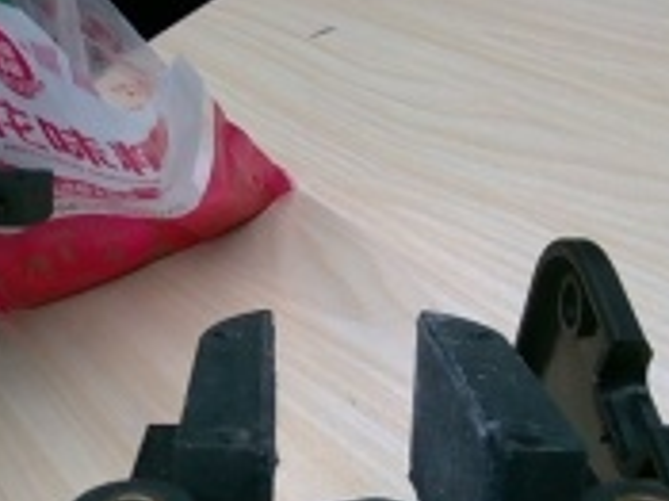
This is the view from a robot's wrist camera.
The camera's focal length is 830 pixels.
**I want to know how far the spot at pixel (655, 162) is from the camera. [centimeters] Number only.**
36.8

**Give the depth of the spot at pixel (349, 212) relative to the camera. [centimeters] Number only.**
38.9

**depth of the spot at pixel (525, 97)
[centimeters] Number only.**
42.1

